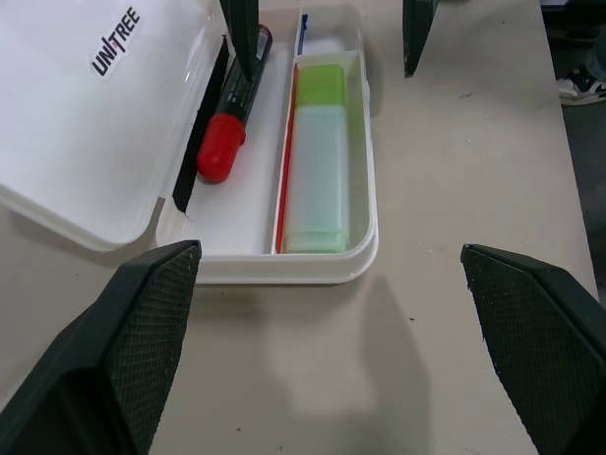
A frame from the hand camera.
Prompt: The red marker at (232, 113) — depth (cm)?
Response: 19.5

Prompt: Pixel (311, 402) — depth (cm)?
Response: 12.7

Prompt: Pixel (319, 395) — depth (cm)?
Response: 12.8

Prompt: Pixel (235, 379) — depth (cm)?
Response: 13.5

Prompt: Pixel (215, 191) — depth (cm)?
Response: 18.4

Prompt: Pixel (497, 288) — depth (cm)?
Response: 8.7

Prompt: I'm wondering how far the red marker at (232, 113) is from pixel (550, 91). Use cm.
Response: 17.1

